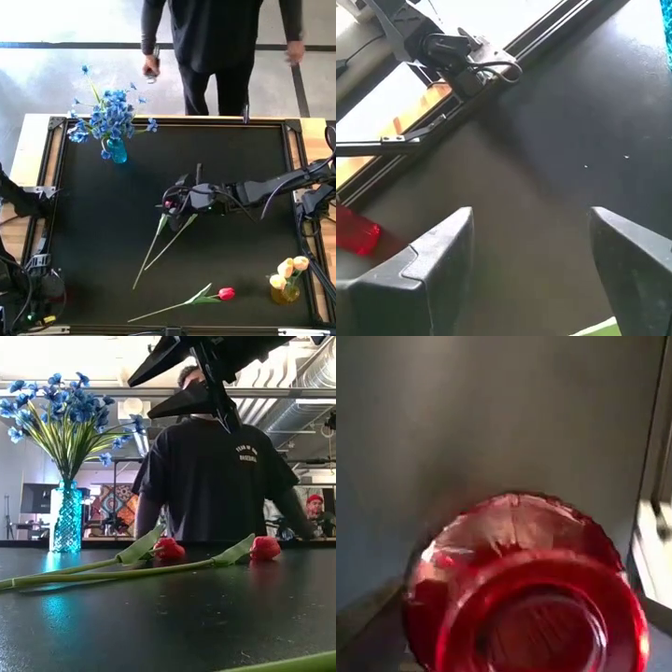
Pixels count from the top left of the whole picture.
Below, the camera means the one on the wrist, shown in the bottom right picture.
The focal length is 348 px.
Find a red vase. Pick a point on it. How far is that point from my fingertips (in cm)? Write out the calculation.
Where the fingertips would meet: at (501, 592), depth ≈ 11.0 cm
Red vase: at (526, 615), depth ≈ 7.4 cm
Ahead = object depth - fingertip depth = 7.4 - 11.0 = -3.6 cm
Right of the fingertips ≈ 0.2 cm
Down from the fingertips ≈ -0.1 cm
Total distance = √(ahead² + right² + down²) = √((-3.6)² + 0.2² + (-0.1)²) = 3.6 cm
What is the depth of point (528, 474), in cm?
18.3
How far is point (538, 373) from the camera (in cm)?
17.5
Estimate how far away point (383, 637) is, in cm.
7.9
